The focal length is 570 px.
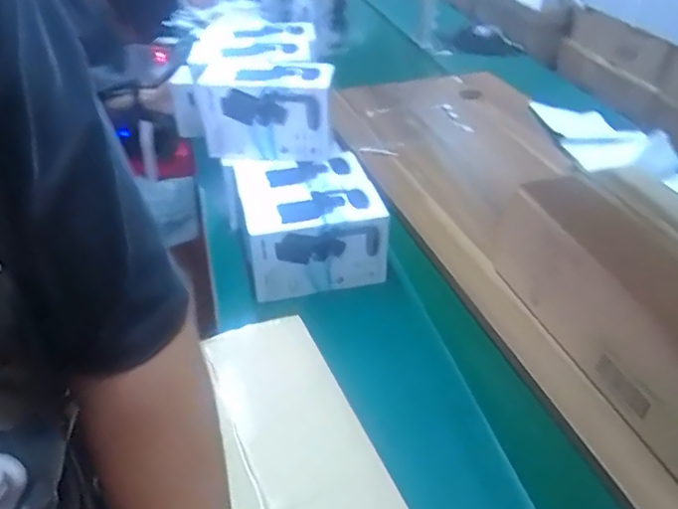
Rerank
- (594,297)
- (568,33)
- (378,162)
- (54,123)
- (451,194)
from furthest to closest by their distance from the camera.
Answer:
1. (568,33)
2. (378,162)
3. (451,194)
4. (594,297)
5. (54,123)

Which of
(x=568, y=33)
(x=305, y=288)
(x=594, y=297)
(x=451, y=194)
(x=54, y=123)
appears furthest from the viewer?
(x=568, y=33)

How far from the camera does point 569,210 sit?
0.918 m

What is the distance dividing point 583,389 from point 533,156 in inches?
26.49

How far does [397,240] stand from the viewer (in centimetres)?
108.7

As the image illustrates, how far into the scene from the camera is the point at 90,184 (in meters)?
0.282

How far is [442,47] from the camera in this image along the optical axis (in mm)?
1910

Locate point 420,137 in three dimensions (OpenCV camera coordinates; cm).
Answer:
(19.7, -28.5, 139.7)

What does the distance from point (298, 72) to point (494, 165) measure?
0.533m

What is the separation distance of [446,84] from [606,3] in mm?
1176

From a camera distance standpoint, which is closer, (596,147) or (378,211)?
(378,211)

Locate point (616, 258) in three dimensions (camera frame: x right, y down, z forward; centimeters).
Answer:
(39.4, 0.6, 81.3)

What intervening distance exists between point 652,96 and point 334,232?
115.7 centimetres

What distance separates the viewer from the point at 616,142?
133.8 centimetres

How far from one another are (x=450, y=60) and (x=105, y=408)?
1.803 m

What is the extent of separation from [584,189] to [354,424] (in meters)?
0.580

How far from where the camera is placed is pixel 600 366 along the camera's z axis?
772 millimetres

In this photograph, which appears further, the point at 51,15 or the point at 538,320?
the point at 538,320

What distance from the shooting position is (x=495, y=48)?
199.8 cm

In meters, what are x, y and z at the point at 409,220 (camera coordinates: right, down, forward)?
(0.138, -0.067, 1.125)

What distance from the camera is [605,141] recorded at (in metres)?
1.378

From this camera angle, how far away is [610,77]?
1.682m

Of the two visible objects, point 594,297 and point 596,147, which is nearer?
point 594,297
